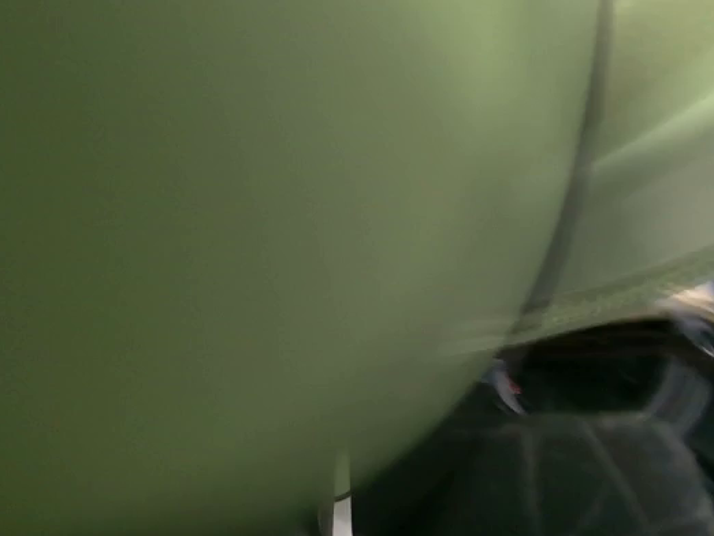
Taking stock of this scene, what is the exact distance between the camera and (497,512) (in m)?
0.03

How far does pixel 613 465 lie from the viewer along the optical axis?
0.03 meters

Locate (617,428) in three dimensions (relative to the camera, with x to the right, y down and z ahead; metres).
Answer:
(0.017, 0.010, 0.034)

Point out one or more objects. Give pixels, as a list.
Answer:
- green shell [230,208]

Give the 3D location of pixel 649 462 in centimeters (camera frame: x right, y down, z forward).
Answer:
(1.8, 1.2, 3.2)

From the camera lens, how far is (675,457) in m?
0.03

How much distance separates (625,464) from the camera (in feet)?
0.10

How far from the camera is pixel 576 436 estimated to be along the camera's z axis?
0.03 m

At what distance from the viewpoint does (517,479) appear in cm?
3.1

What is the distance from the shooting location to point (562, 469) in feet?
0.10

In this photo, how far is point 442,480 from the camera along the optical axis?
0.04m
